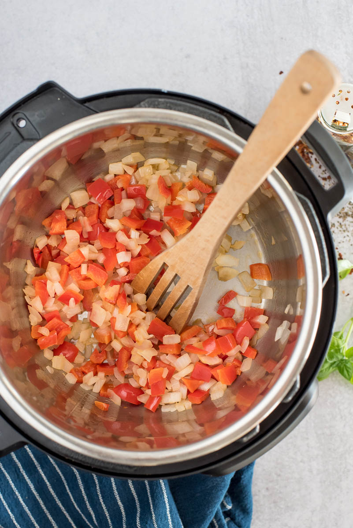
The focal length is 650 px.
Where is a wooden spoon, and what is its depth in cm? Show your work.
Position in the image: (239, 185)
Opposite edges: (157, 314), (326, 59)
Apparent span = √((326 - 157)² + (314 - 59)²) = 306 px
True span ≈ 23.0 cm
Distance = focal length × true span / apparent span = 650 × 23.0 / 306 = 48.9 cm
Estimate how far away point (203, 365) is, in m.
0.596
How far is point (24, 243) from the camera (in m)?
0.588
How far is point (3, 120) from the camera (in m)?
0.539
